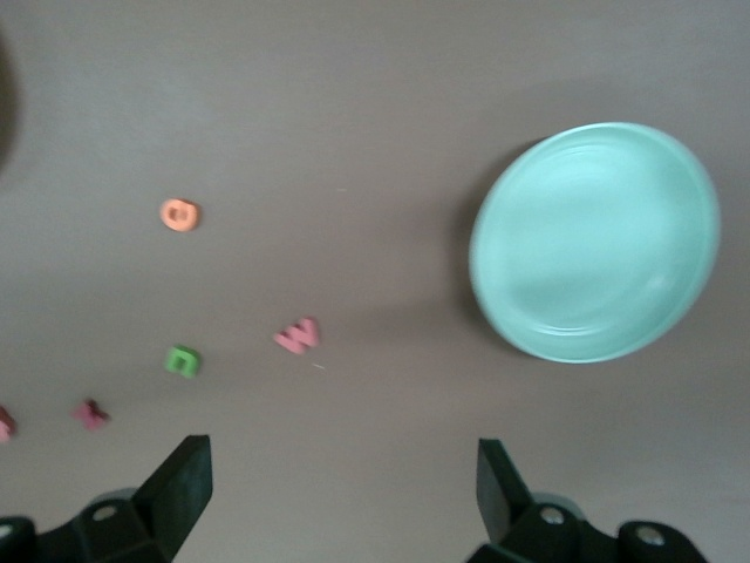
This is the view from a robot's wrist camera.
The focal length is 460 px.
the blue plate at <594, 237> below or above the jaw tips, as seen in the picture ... above
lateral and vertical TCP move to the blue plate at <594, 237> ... right: 20 cm, then up: 7 cm
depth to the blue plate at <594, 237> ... 38 cm
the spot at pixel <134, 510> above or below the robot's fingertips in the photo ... below
